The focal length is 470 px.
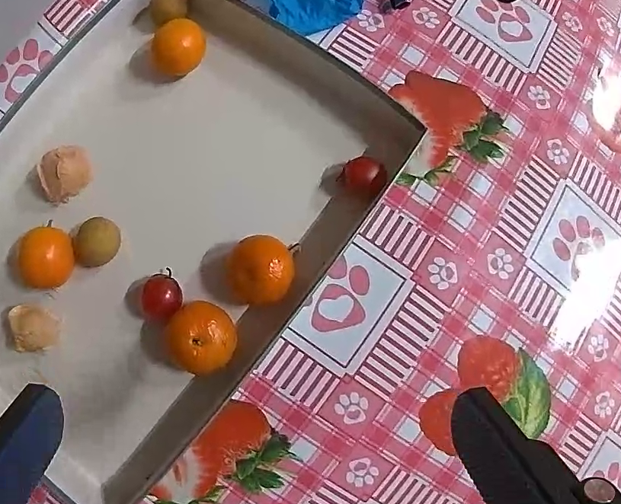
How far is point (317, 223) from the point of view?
268mm

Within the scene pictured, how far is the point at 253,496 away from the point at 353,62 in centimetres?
27.4

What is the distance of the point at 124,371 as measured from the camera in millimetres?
247

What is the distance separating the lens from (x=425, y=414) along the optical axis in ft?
0.85

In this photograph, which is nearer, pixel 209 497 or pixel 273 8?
pixel 209 497

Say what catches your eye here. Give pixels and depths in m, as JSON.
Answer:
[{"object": "shiny tablecloth", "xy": [577, 258], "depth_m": 0.279}]

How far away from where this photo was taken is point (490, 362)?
26.6cm

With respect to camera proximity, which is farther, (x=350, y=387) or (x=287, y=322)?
(x=350, y=387)

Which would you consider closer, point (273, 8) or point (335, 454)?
point (335, 454)

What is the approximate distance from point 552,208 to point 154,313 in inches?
10.04

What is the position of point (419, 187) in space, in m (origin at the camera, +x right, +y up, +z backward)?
(0.067, 0.039, -0.278)

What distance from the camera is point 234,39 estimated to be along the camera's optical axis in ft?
0.92

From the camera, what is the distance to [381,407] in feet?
0.84

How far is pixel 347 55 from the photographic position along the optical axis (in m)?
0.29

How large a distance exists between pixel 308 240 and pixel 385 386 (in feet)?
0.31

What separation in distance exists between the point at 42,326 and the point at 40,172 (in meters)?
0.09

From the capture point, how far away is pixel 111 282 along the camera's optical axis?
0.833 feet

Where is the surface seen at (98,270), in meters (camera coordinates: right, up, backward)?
(-0.123, -0.011, -0.254)
